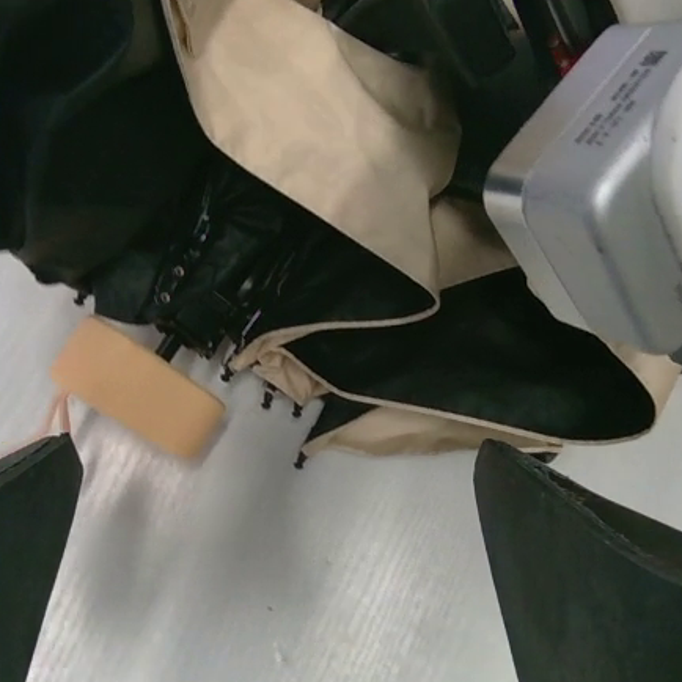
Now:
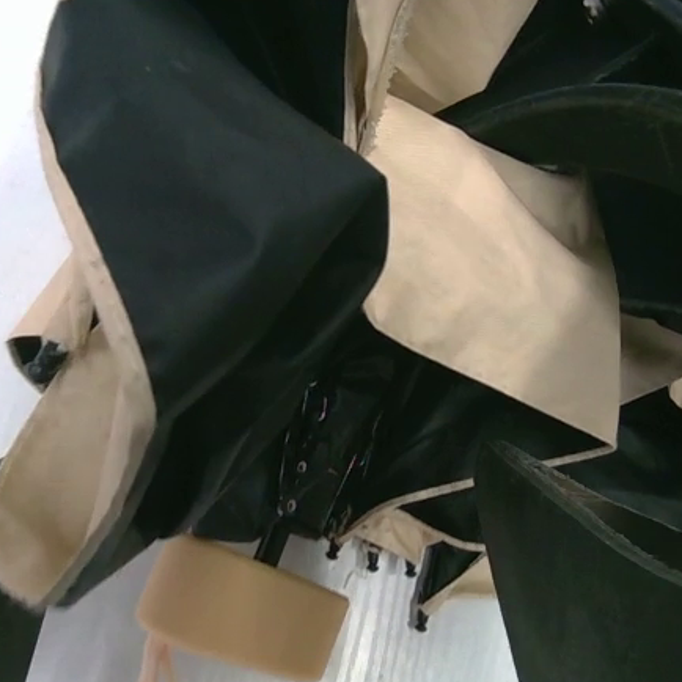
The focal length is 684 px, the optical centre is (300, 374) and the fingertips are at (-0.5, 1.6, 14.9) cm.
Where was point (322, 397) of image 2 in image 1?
[207, 224]
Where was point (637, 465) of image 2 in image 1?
[487, 346]
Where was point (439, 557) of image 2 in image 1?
[326, 409]
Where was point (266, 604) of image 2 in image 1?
[149, 384]
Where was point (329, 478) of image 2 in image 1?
[216, 300]
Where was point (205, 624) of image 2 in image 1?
[99, 388]
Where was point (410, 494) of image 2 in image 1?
[285, 329]
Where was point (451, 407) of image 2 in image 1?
[330, 271]
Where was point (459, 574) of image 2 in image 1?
[339, 425]
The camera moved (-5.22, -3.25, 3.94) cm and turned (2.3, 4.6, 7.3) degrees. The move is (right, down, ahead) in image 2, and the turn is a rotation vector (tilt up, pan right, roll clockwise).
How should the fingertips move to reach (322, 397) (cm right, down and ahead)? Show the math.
Same point in image 1: (207, 224)
Lens distortion: small
Corrected for the turn = (207, 224) rotated by (-2.3, -4.6, -7.3) degrees = (135, 267)
Shift in x = 135 − 322 = -187 px
Pixels from centre = 135 − 300 = -165 px
Depth = (focal length × move right − pixels from centre × move ahead) ÷ shift = (684 × (-5.22) − (-165) × 3.94) ÷ (-187) = (-3570.48 − (-650.1)) ÷ (-187) = -2920.38 ÷ (-187) = 15.6 cm
Right of the camera = (x − centre x) × depth ÷ focal length = (322 − 300) × 15.6 ÷ 684 = 0.5 cm
Down from the camera = (y − centre y) × depth ÷ focal length = (397 − 374) × 15.6 ÷ 684 = 0.5 cm
From the fingertips = (right, down, depth) − fingertips = (0.5, 0.5, 15.6) − (-0.5, 1.6, 14.9) = (1.0, -1.1, 0.7) cm
If I closed now, would that point be between the fingertips? maybe
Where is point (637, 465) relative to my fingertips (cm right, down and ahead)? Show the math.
Same point in image 1: (487, 346)
Lens distortion: small
Corrected for the turn = (487, 346) rotated by (-2.3, -4.6, -7.3) degrees = (426, 354)
Shift in x = 426 − 637 = -211 px
Pixels from centre = 426 − 300 = 126 px
Depth = (focal length × move right − pixels from centre × move ahead) ÷ shift = (684 × (-5.22) − 126 × 3.94) ÷ (-211) = (-3570.48 − 496.44) ÷ (-211) = -4066.92 ÷ (-211) = 19.3 cm
Right of the camera = (x − centre x) × depth ÷ focal length = (637 − 300) × 19.3 ÷ 684 = 9.5 cm
Down from the camera = (y − centre y) × depth ÷ focal length = (465 − 374) × 19.3 ÷ 684 = 2.6 cm
From the fingertips = (right, down, depth) − fingertips = (9.5, 2.6, 19.3) − (-0.5, 1.6, 14.9) = (10.0, 1.0, 4.4) cm
If I closed now, would that point be between the fingertips? no
